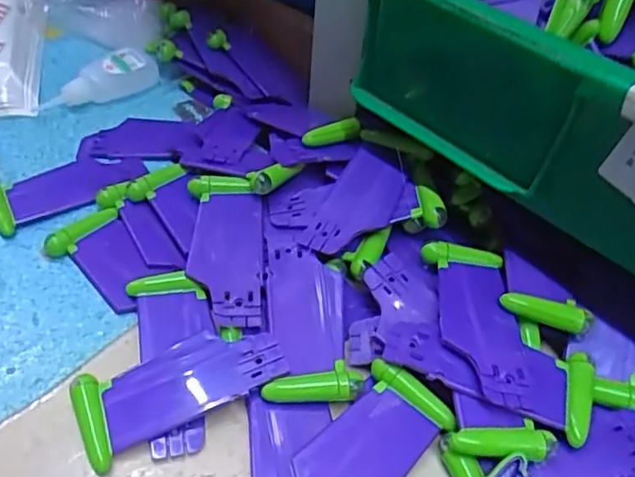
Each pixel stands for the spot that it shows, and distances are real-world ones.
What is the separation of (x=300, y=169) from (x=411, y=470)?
16.8 centimetres

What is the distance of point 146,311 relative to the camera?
29.7 cm

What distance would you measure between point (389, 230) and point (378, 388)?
0.294ft

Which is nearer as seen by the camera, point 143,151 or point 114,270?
point 114,270

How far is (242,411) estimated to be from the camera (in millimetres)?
269

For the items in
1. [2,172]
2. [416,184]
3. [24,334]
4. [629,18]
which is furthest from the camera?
[2,172]

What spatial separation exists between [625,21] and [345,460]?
0.726ft

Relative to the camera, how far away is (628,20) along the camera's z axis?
25.9 centimetres

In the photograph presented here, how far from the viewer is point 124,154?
376 mm

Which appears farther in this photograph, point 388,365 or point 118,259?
point 118,259

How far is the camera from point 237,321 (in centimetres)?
28.7

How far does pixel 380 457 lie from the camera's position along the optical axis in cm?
24.9

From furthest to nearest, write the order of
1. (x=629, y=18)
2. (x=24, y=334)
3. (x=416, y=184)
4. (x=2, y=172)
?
(x=2, y=172)
(x=416, y=184)
(x=24, y=334)
(x=629, y=18)

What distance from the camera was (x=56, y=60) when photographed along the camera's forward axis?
0.45m

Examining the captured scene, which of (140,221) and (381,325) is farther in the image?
(140,221)

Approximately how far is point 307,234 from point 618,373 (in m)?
0.16

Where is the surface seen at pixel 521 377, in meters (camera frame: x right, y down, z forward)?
(0.087, 0.059, 0.257)

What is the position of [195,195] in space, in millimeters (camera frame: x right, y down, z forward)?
(-67, -23, 328)

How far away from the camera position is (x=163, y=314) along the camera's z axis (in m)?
0.30

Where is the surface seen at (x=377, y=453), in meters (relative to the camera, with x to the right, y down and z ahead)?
(0.025, 0.090, 0.250)

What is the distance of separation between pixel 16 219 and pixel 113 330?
0.309 ft

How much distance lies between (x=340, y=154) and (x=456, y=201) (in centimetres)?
7.1

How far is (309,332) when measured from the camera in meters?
0.28
